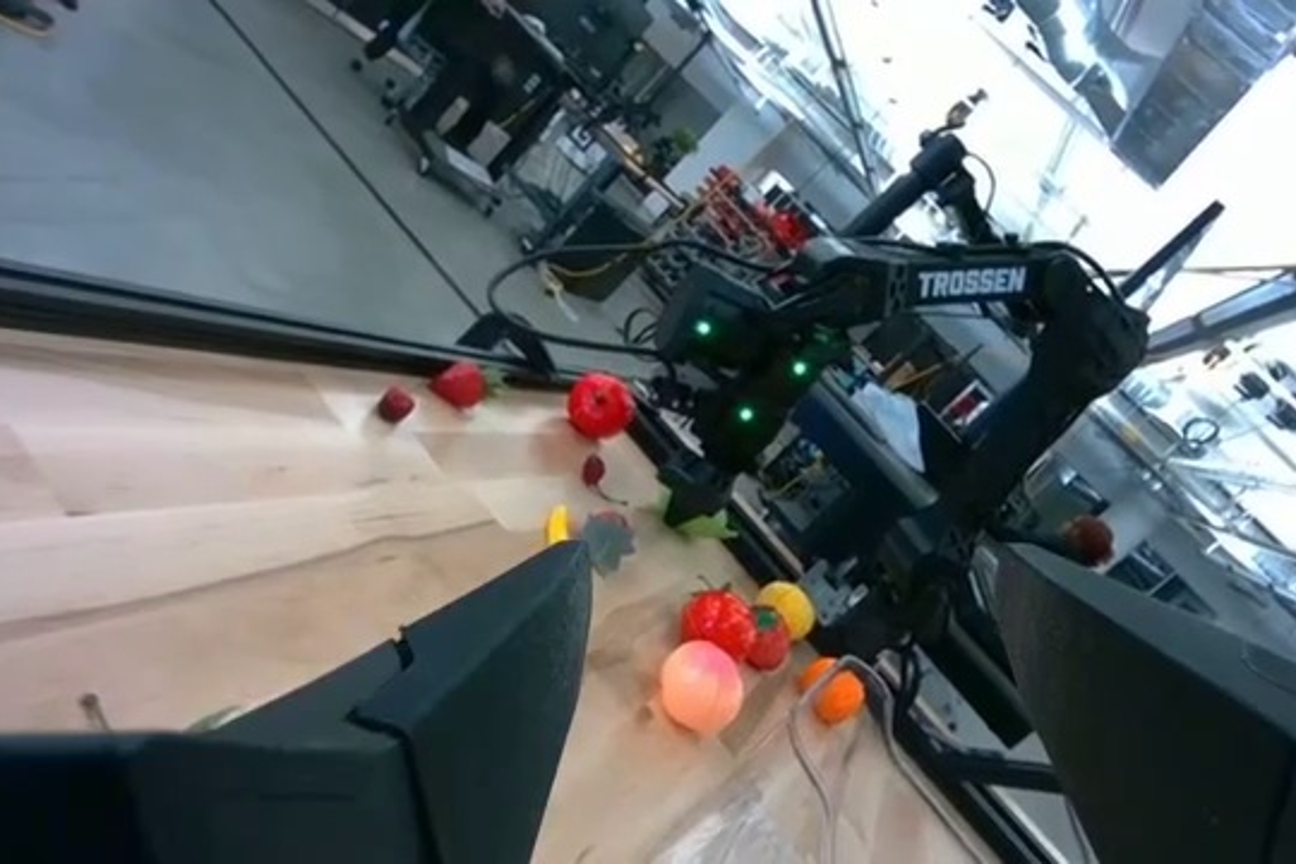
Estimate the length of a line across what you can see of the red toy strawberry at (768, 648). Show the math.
Physical size ≈ 4.3 cm
Edge pixels: (765, 671), (775, 611)
Size in the image = √((775 - 765)² + (671 - 611)²) = 61 px
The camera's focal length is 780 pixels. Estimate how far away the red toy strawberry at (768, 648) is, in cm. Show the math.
Distance = focal length × physical size / size in the image = 780 × 4.3 / 61 = 55.0 cm
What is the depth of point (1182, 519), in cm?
410.0
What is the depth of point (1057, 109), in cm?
385.7
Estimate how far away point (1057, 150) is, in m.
3.92
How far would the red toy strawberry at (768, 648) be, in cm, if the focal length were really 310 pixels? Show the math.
Distance = focal length × physical size / size in the image = 310 × 4.3 / 61 = 21.9 cm
